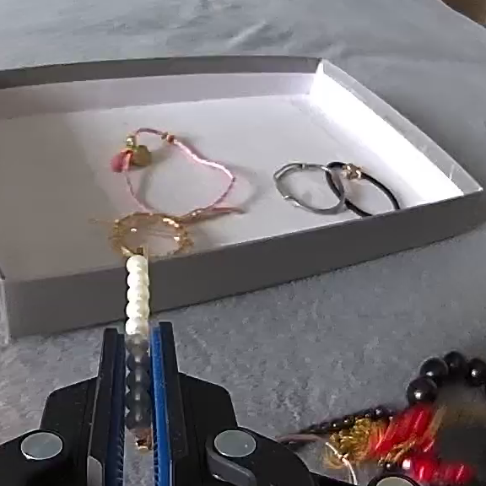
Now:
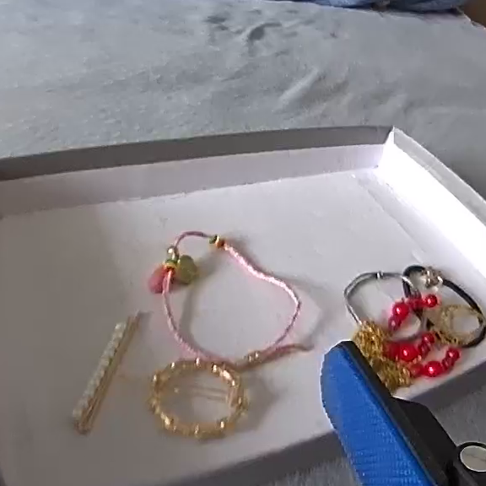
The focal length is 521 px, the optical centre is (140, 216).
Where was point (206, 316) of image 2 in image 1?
[158, 187]
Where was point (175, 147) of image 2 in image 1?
[134, 65]
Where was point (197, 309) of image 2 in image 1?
[151, 182]
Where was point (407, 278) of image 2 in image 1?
[329, 169]
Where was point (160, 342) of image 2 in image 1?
[121, 202]
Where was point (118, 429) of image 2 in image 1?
[88, 260]
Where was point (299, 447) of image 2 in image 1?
[229, 252]
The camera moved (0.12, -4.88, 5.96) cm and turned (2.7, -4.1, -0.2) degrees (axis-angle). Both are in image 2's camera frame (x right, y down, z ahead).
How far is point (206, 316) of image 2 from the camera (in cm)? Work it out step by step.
In image 1: (158, 187)
Lens distortion: small
With the camera's turn undone = (158, 187) rotated by (-2.7, 4.1, 0.2) degrees = (195, 212)
Parallax in y = 212 − 316 = -104 px
Pixels from centre = 212 − 216 = -4 px
Depth = (focal length × move down − pixels from centre × move ahead) ÷ parallax = (521 × (-4.88) − (-4) × 5.96) ÷ (-104) = (-2542.48 − (-23.84)) ÷ (-104) = -2518.64 ÷ (-104) = 24.2 cm
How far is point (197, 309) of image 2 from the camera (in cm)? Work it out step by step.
In image 1: (151, 182)
Lens distortion: small
With the camera's turn undone = (151, 182) rotated by (-2.7, 4.1, 0.2) degrees = (188, 207)
Parallax in y = 207 − 309 = -102 px
Pixels from centre = 207 − 216 = -9 px
Depth = (focal length × move down − pixels from centre × move ahead) ÷ parallax = (521 × (-4.88) − (-9) × 5.96) ÷ (-102) = (-2542.48 − (-53.64)) ÷ (-102) = -2488.84 ÷ (-102) = 24.4 cm
